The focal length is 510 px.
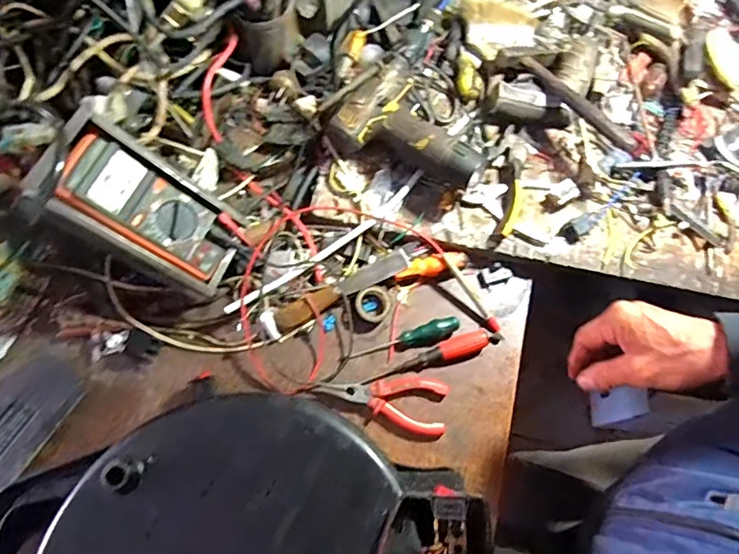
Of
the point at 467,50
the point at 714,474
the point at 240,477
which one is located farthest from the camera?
the point at 467,50

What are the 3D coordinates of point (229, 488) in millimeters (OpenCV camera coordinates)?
(-124, 187, 452)

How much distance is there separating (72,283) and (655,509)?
634mm

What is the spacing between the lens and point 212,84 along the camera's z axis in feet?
2.101

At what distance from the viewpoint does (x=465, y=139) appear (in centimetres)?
65.3

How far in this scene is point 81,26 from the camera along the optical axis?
0.633 m

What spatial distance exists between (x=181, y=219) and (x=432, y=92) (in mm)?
361

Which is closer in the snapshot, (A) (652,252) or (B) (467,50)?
(A) (652,252)

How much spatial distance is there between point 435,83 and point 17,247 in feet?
1.693

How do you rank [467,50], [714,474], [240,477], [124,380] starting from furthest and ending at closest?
[467,50] → [124,380] → [240,477] → [714,474]

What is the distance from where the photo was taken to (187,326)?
1.921ft

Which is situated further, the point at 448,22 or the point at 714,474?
the point at 448,22

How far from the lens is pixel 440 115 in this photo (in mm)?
656

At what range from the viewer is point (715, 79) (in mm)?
652

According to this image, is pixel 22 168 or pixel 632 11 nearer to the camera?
pixel 22 168

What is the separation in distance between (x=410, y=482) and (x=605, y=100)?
0.526 meters

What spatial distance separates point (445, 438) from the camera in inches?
22.22

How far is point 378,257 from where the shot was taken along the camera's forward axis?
62.2 centimetres

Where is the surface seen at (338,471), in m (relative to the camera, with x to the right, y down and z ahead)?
(-0.028, 0.172, 0.452)

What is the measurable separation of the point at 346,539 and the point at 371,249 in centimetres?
31.8

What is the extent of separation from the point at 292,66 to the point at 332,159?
14.9 centimetres

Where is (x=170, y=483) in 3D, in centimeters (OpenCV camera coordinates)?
(-17.6, 18.2, 45.0)

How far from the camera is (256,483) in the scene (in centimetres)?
45.2
